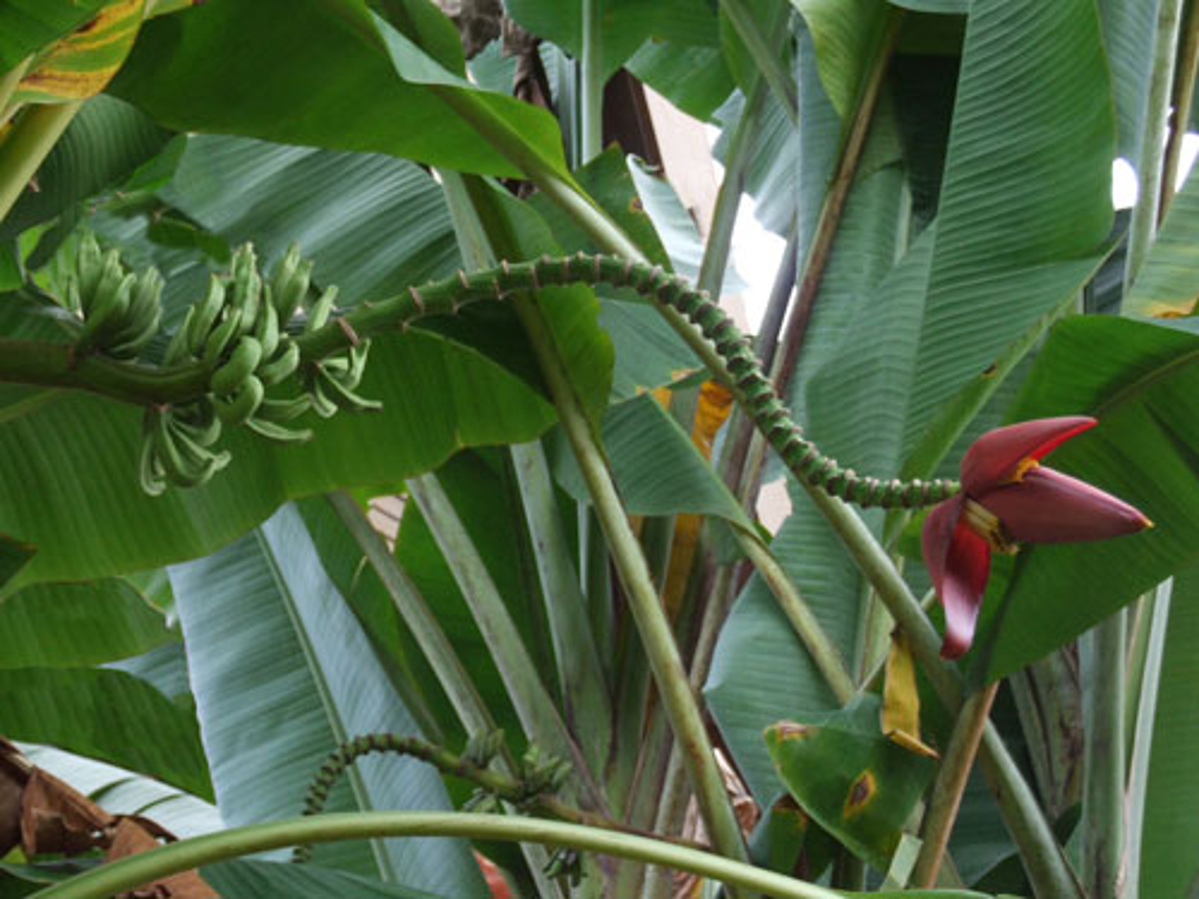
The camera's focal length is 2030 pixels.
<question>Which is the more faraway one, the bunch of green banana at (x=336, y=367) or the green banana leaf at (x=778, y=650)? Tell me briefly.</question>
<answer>The more distant is the green banana leaf.</answer>
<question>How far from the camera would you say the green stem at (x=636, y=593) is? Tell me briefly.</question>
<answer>2.30 meters, roughly.</answer>
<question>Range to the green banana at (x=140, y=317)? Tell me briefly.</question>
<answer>Depth: 1.65 meters.</answer>
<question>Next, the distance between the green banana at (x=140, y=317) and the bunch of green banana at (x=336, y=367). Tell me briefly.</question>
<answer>Just about 0.17 meters.</answer>
